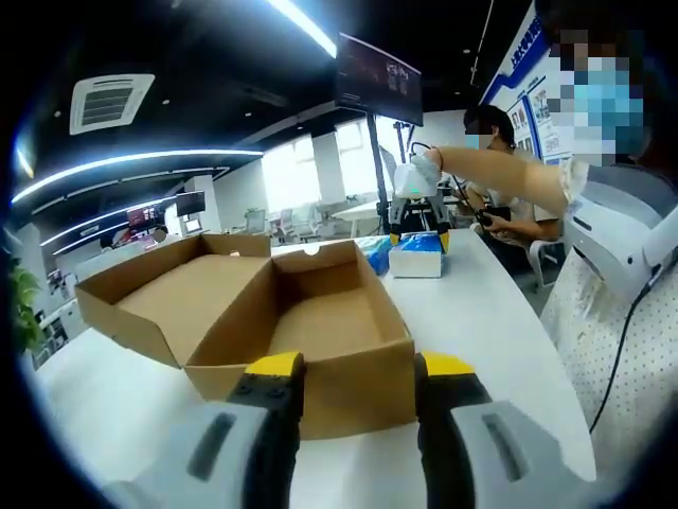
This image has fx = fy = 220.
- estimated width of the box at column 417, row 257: 102 mm.
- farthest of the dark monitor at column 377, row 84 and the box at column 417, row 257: The dark monitor.
